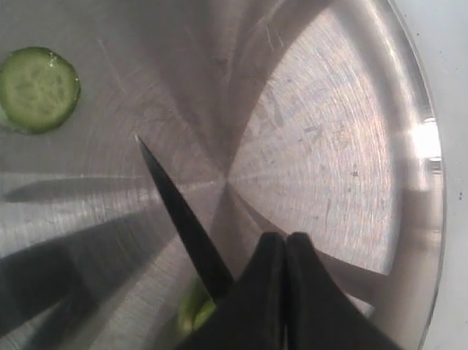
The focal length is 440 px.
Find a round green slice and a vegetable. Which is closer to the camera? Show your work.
Round green slice: at (34, 89), depth ≈ 13.1 cm
Vegetable: at (195, 311), depth ≈ 16.4 cm
Compare the depths: 13.1 < 16.4
Closer: round green slice
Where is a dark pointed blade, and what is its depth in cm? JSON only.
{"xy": [181, 212], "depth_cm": 16.4}
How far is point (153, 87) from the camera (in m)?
0.163
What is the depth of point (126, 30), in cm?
15.9
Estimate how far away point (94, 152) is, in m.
0.150
